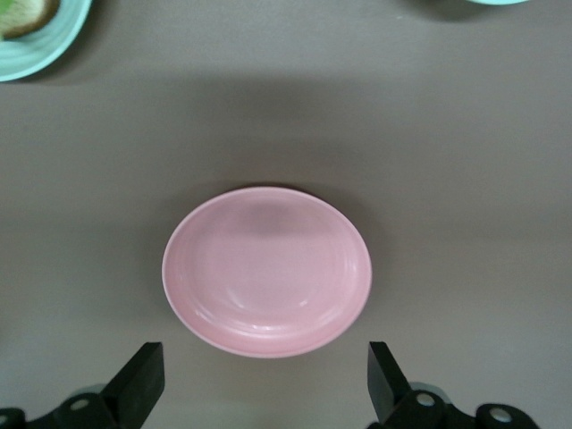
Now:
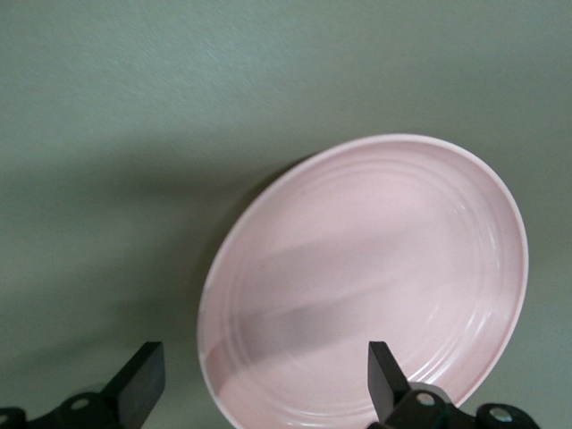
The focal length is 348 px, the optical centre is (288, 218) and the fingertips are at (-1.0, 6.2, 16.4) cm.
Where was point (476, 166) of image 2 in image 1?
[344, 222]
